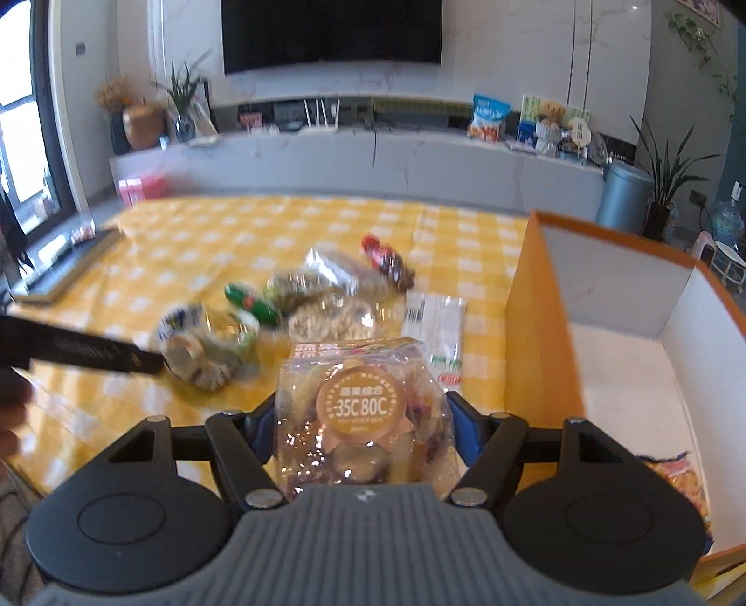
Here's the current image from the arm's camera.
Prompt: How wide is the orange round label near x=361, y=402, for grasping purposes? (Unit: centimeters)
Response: 2.9 centimeters

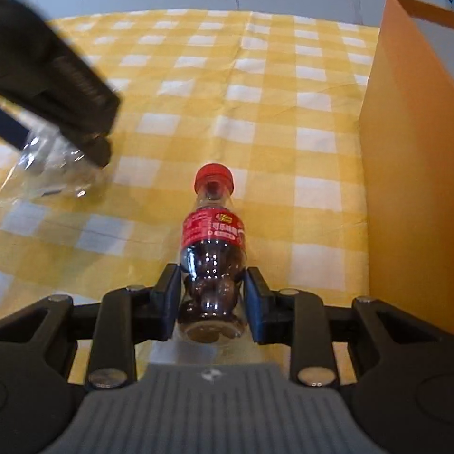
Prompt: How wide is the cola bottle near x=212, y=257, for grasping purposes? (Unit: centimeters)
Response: 2.4 centimeters

